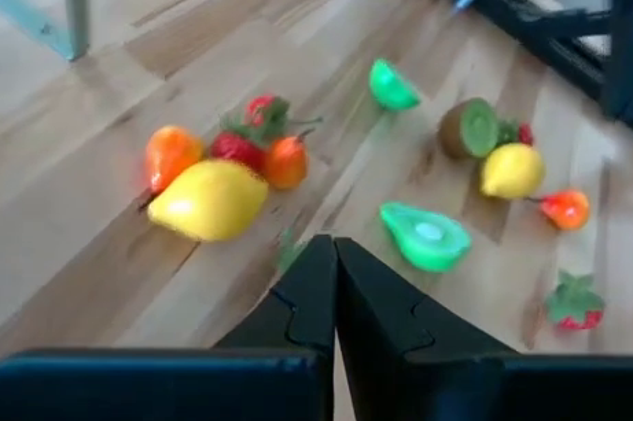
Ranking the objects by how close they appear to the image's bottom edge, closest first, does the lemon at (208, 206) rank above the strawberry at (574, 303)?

no

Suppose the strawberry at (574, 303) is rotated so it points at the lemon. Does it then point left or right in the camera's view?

left

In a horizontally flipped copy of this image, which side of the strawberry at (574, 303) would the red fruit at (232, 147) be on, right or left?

right

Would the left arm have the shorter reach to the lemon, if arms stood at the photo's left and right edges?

yes

